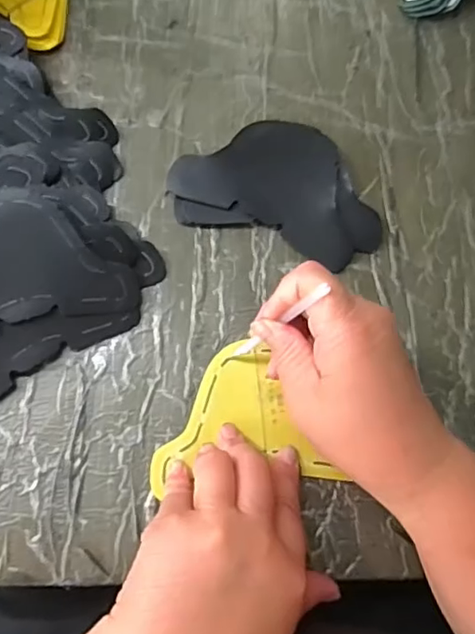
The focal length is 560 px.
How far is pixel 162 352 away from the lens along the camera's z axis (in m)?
0.362

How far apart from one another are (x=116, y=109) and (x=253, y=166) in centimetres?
11.3

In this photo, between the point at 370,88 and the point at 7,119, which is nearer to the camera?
the point at 7,119

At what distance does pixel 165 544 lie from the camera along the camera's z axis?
0.883 ft

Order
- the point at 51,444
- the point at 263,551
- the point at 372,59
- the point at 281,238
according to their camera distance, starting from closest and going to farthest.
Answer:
the point at 263,551 → the point at 51,444 → the point at 281,238 → the point at 372,59

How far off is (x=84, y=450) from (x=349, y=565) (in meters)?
0.167

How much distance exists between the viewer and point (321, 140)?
1.285ft

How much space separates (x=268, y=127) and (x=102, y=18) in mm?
164

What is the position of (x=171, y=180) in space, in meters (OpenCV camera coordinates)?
(-0.046, -0.097, 0.385)

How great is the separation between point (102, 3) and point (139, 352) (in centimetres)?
28.4

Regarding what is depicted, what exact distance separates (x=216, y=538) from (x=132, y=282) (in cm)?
16.7

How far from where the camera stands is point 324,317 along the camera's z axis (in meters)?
0.275

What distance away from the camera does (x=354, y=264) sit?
384 millimetres

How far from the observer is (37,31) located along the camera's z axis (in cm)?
40.1

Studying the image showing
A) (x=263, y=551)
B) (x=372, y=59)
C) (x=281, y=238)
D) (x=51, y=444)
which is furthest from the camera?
(x=372, y=59)

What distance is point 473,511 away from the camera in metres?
0.267

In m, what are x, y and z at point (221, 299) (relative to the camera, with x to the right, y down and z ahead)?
(-0.011, -0.012, 0.372)

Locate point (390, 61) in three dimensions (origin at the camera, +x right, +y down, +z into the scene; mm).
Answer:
(120, -201, 422)

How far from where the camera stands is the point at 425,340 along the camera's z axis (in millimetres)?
371

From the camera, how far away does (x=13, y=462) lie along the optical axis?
34.0 cm

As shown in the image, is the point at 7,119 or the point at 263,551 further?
the point at 7,119

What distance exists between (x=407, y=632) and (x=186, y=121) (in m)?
0.385

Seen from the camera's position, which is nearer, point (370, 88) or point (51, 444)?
point (51, 444)
